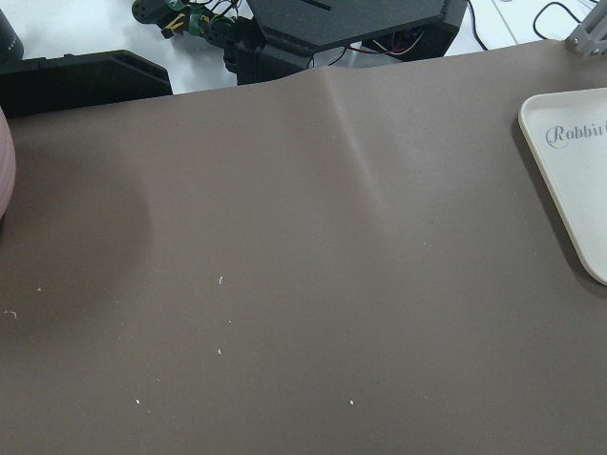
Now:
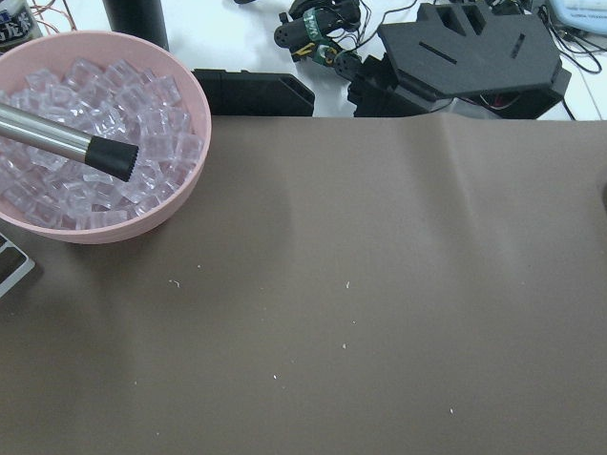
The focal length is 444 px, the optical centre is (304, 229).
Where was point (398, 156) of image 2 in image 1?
[272, 124]
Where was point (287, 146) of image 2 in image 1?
[141, 133]
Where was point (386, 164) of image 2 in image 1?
[258, 135]
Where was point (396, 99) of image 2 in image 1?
[266, 60]
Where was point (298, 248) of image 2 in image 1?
[159, 248]
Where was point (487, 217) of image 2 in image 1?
[380, 177]
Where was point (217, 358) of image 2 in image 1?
[67, 391]
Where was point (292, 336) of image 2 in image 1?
[157, 350]
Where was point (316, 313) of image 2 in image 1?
[184, 319]
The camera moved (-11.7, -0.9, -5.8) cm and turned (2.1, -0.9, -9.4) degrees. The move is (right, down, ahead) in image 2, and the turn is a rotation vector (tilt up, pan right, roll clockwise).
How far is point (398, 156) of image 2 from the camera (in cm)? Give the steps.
In image 1: (272, 124)
Lens distortion: small
Without the rotation = (272, 124) rotated by (-2.1, 0.9, 9.4) degrees = (295, 138)
Shift in x = 295 - 398 = -103 px
Pixels from centre = 295 - 304 = -9 px
Depth = (focal length × move right - pixels from centre × move ahead) / shift = (444 × (-11.7) - (-9) × (-5.8)) / (-103) = (-5194.8 - 52.2) / (-103) = -5247 / (-103) = 50.9 cm
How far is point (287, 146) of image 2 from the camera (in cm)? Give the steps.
In image 1: (141, 133)
Lens distortion: small
Without the rotation = (141, 133) rotated by (-2.1, 0.9, 9.4) degrees = (166, 126)
Shift in x = 166 - 287 = -121 px
Pixels from centre = 166 - 304 = -138 px
Depth = (focal length × move right - pixels from centre × move ahead) / shift = (444 × (-11.7) - (-138) × (-5.8)) / (-121) = (-5194.8 - 800.4) / (-121) = -5995.2 / (-121) = 49.5 cm
